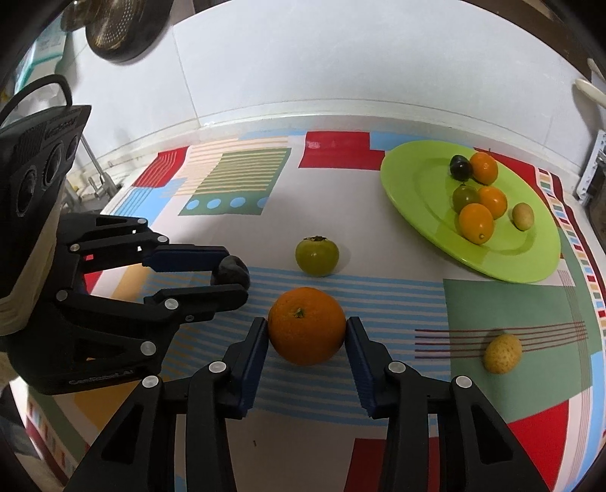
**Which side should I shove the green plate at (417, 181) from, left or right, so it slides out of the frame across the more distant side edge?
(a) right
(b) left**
(a) right

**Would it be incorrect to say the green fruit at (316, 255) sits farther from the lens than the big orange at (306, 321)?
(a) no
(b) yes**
(a) no

